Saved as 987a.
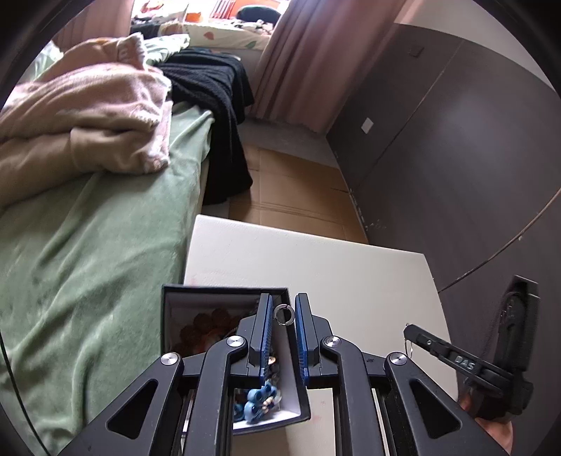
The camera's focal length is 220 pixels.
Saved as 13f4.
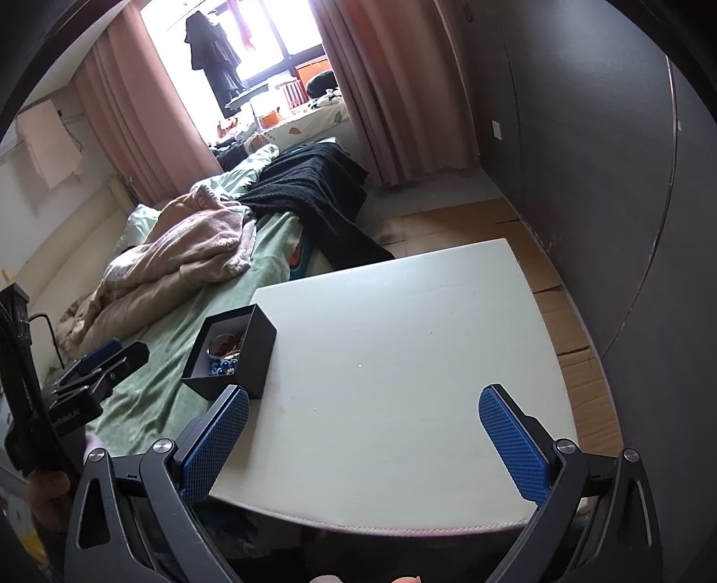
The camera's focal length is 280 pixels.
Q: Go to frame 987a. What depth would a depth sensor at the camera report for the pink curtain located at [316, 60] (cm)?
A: The camera is 99.0cm from the pink curtain located at [316, 60].
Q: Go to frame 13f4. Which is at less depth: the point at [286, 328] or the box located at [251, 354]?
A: The box located at [251, 354] is closer to the camera.
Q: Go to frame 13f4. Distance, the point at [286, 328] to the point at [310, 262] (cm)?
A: Best guess: 48.1cm.
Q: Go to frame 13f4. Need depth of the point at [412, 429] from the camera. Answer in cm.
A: 24.0cm or so.
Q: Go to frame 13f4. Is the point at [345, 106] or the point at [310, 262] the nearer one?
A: the point at [310, 262]
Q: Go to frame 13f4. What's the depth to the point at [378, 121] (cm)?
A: Its depth is about 128.6cm.
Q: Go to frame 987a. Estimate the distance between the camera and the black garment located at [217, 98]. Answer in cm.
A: The black garment located at [217, 98] sits about 45.5cm away.
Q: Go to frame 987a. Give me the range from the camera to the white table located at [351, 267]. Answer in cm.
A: Roughly 30.3cm from the viewpoint.
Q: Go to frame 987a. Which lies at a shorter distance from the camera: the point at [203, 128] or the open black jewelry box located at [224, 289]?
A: That's the open black jewelry box located at [224, 289].
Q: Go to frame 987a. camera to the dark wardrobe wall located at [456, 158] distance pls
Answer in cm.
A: Around 57.6cm.
